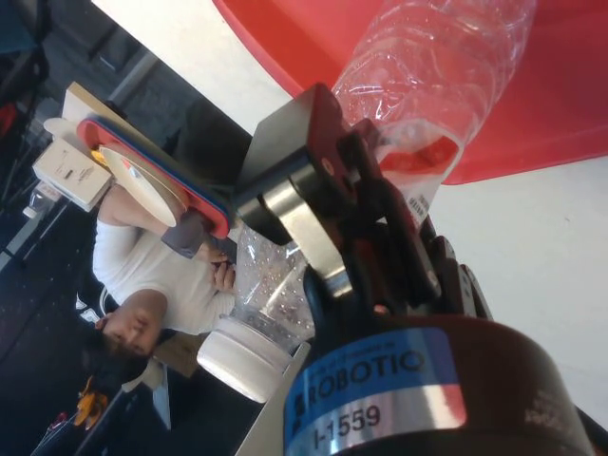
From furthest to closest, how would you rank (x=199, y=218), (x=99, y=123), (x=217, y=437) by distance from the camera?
(x=217, y=437) → (x=199, y=218) → (x=99, y=123)

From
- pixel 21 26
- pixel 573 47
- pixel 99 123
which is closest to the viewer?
pixel 573 47

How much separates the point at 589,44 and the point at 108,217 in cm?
164.4

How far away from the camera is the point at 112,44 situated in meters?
1.526

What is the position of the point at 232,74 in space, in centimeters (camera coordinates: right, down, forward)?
(-6.9, -15.3, 54.2)

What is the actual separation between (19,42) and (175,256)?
0.832 m

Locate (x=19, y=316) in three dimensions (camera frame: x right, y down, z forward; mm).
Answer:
(-1627, 446, 3311)

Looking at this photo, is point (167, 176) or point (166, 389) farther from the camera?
point (166, 389)

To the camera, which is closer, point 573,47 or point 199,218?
point 573,47

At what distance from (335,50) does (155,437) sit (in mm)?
3420

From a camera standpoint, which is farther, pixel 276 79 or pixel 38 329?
pixel 38 329

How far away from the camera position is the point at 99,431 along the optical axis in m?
3.324

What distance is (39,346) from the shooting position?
331.1 cm

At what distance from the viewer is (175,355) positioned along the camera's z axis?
3.444m

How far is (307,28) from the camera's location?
0.407 meters

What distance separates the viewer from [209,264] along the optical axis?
6.554ft

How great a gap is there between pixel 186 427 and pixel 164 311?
165.1 cm

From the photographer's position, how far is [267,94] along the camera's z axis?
0.536 metres

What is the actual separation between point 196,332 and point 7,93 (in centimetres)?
165.4

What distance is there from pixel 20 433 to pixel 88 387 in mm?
657

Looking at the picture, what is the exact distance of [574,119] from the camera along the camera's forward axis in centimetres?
33.6

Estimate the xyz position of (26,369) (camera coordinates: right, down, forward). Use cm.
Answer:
(-157.6, 73.6, 328.2)

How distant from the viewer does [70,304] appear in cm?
337.9
